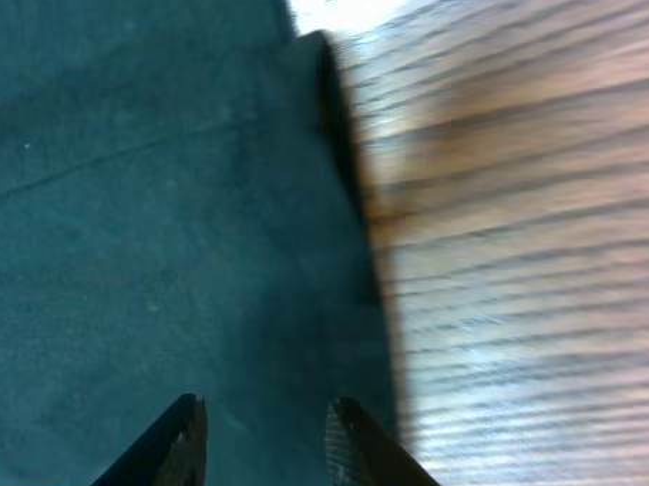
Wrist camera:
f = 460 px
In a straight line, how far is the black fabric at (90, 247) from the fingertips in cm?
Answer:
8.3 centimetres.
